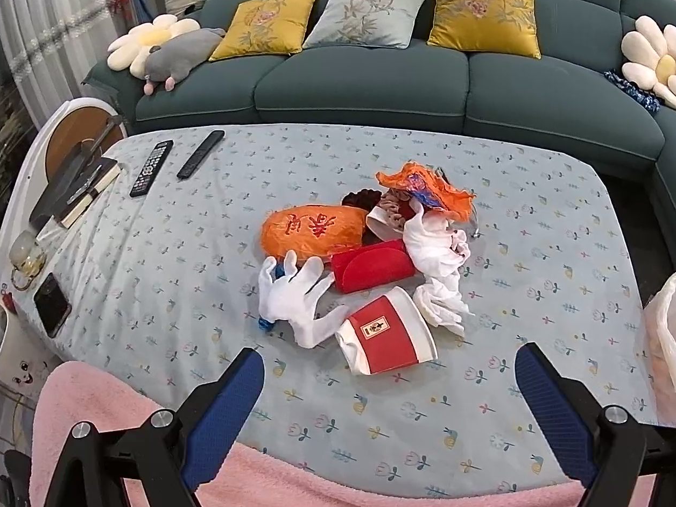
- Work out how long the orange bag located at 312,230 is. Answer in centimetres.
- About 14.2 cm.
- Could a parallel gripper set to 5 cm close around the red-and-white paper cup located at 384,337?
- No.
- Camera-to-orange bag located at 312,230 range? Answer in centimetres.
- About 41.2 cm.
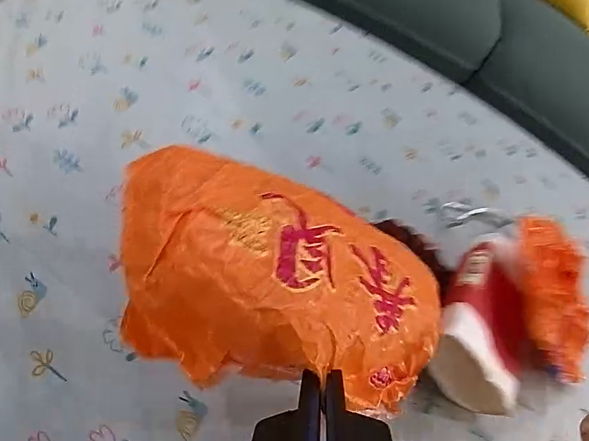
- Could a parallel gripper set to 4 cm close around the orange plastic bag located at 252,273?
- No.
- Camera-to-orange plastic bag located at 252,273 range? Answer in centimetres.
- About 12.1 cm.
